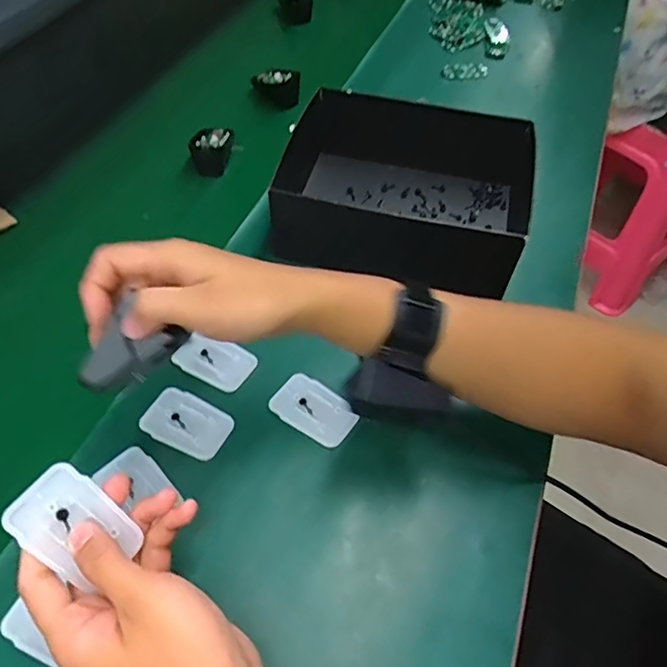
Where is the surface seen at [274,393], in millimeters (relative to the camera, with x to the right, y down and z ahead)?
(-50, 50, 464)

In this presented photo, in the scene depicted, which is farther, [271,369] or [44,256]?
[44,256]

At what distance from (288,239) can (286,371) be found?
130 millimetres

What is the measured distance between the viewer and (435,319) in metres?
0.361

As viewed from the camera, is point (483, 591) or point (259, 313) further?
point (483, 591)

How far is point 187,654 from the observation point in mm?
270

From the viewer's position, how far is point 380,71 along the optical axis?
0.839m

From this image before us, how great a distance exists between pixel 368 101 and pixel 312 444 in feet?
1.257

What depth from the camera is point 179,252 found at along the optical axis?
0.336 meters

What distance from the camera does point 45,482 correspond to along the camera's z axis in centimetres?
30.6

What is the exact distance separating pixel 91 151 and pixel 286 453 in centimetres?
50.4

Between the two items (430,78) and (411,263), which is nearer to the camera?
(411,263)

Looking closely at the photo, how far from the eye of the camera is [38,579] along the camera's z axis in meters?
0.294

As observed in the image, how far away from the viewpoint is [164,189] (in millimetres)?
655

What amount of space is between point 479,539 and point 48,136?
716 mm

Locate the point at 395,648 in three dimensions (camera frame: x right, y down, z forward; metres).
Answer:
(0.041, 0.209, 0.366)

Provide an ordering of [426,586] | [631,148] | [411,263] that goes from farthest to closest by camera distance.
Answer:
[631,148], [411,263], [426,586]

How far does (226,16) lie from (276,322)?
0.890 meters

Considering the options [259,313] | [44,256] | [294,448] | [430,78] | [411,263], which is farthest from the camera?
[430,78]

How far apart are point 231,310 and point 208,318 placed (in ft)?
0.047

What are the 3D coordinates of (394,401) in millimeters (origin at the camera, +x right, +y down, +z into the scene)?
(38, 42, 345)

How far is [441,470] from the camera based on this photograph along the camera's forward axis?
16.66 inches

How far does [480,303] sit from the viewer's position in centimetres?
38.8
